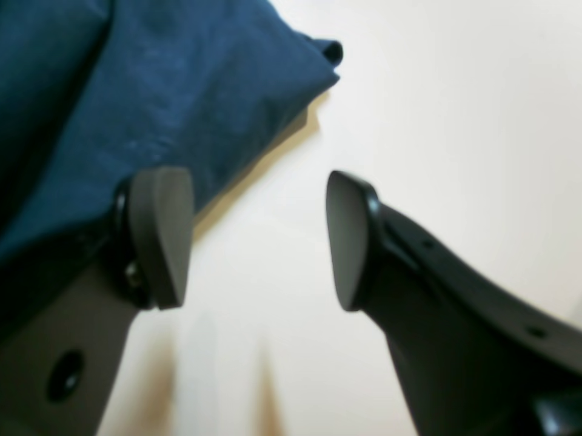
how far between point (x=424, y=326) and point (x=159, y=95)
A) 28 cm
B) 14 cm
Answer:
B
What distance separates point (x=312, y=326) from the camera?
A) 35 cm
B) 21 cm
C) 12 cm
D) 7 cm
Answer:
B
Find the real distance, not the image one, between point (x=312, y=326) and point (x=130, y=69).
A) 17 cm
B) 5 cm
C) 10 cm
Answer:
A
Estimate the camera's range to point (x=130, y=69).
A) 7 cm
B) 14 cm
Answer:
B
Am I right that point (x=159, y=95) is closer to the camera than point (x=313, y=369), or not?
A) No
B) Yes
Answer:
B
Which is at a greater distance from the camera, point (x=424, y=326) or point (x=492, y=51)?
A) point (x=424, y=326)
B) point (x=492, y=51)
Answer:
B
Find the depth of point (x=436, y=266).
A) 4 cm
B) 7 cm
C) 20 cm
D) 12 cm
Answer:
B
